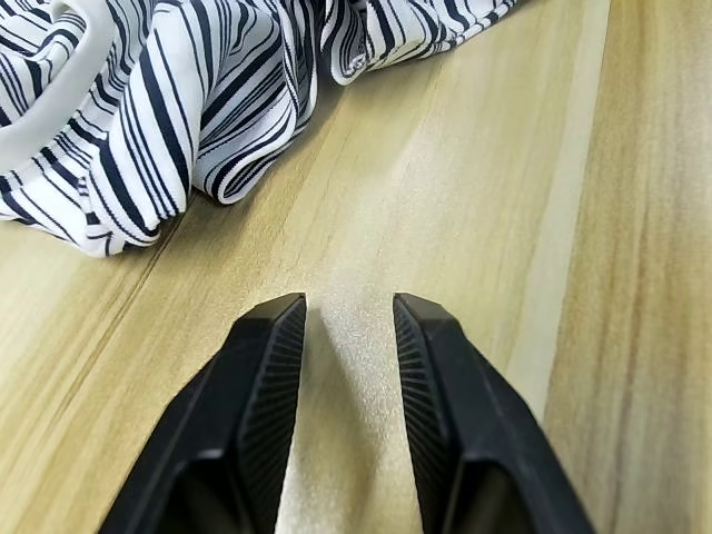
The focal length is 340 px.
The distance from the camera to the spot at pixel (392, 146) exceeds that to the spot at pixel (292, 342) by 59 millimeters.
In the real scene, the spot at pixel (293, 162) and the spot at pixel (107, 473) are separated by 131 millimeters, point to point.
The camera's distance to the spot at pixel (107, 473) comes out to 109 millimeters.
